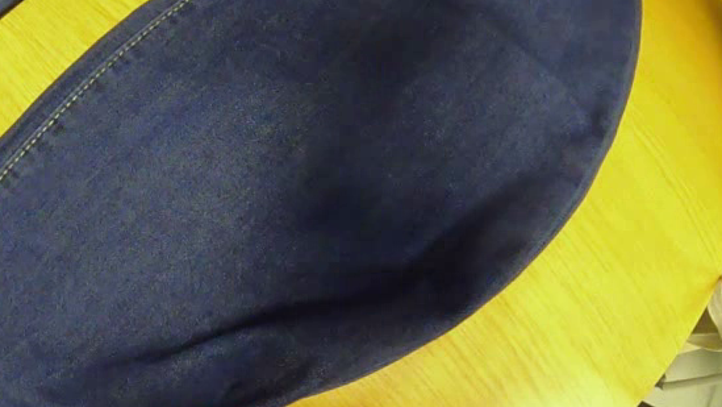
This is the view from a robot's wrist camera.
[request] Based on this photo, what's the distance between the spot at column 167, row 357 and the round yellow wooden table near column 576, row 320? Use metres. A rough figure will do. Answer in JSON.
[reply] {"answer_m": 0.15}
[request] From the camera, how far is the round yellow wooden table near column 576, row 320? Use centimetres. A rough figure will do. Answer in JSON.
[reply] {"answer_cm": 15}
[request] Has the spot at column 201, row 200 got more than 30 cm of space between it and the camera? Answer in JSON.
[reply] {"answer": false}
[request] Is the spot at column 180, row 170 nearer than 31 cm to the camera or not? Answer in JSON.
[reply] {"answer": true}
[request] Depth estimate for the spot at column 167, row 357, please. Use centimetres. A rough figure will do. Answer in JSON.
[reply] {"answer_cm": 12}
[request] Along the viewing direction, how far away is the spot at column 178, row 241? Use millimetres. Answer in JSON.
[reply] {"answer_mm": 130}
